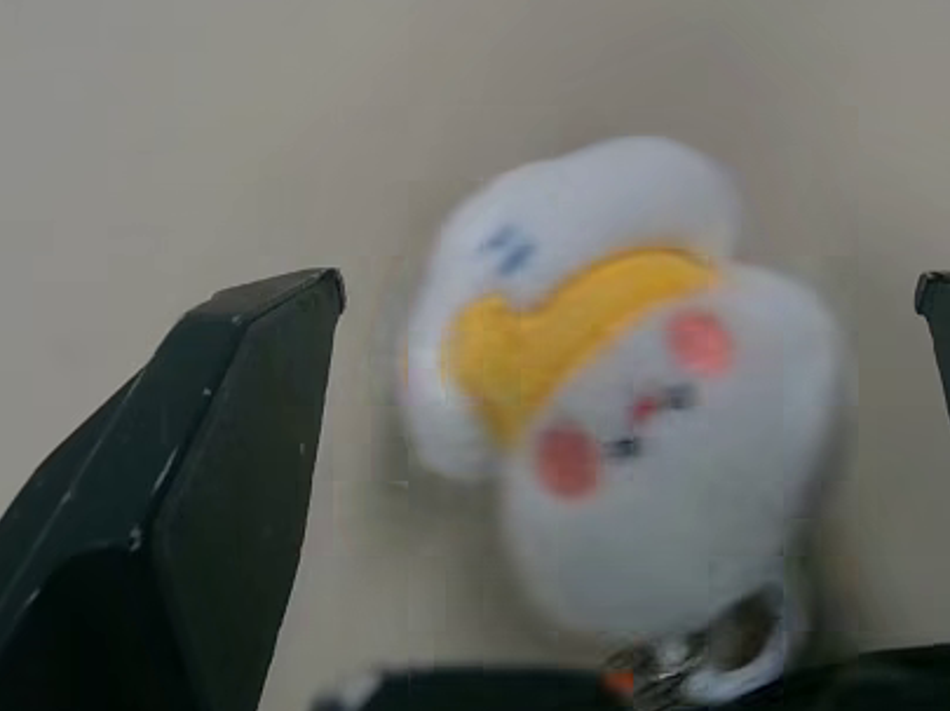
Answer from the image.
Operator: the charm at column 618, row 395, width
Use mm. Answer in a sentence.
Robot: The width of the charm at column 618, row 395 is 51 millimetres.
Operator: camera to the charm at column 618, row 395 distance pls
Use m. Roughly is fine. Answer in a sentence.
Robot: The depth of the charm at column 618, row 395 is 0.11 metres.
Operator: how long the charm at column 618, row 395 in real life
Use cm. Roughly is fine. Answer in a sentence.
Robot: End to end, the charm at column 618, row 395 spans about 7 centimetres.
